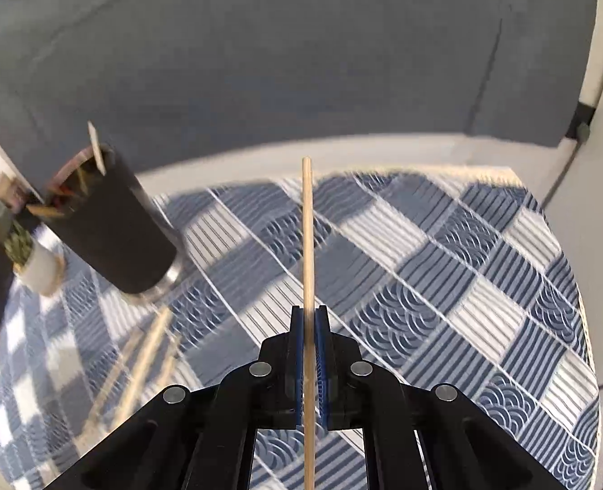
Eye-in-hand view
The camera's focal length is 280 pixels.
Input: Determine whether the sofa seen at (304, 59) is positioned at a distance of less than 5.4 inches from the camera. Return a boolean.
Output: False
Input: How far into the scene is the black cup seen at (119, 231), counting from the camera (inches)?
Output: Around 8.7 inches.
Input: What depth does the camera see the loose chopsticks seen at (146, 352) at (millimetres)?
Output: Around 259 millimetres.
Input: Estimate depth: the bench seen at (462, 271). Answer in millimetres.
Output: Around 264 millimetres.
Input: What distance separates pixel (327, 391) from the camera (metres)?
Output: Around 0.072 metres.
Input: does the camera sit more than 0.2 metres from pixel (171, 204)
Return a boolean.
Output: True
